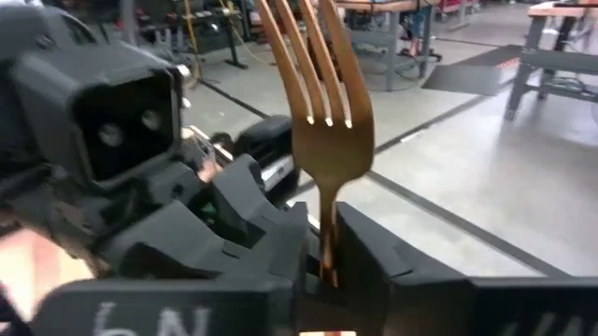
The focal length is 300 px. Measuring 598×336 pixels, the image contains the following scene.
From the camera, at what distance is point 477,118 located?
2718 mm

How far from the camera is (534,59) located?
2238 millimetres

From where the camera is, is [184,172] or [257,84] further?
[257,84]

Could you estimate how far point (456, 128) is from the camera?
260.3cm

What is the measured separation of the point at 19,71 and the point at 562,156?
109.98 inches

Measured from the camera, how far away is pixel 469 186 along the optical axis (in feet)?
6.395

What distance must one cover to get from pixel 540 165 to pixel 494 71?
7.009ft

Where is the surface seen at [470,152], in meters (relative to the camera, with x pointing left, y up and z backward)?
(-1.309, 0.107, -2.278)

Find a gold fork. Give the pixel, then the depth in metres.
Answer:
(322, 140), 0.089 metres

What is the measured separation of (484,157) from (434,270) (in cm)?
252.4

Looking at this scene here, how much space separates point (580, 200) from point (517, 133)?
849mm

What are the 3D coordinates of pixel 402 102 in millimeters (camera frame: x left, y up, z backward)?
(-1104, 680, -3186)

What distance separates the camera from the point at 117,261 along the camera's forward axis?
9.9 centimetres

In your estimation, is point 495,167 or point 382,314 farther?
point 495,167

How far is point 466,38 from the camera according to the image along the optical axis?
16.415 ft

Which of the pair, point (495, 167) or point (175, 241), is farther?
point (495, 167)

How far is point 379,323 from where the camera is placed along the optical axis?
70 millimetres

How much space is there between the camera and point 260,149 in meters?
0.184
